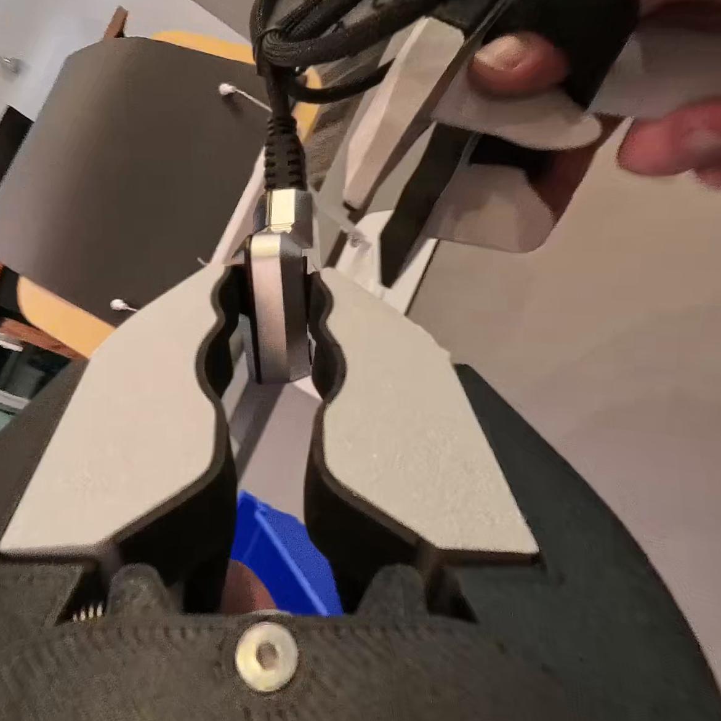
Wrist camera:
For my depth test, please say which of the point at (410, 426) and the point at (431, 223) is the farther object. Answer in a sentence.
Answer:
Ranking the point at (410, 426) and the point at (431, 223) by depth, the farther comes out as the point at (431, 223).
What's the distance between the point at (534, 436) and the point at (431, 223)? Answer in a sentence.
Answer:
The 3D distance between the point at (534, 436) and the point at (431, 223) comes to 14.5 cm.
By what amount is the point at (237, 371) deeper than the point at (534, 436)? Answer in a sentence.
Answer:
The depth offset of the point at (237, 371) relative to the point at (534, 436) is 66.7 cm.
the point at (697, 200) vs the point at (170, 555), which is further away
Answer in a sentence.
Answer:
Of the point at (697, 200) and the point at (170, 555), the one farther from the camera is the point at (697, 200).
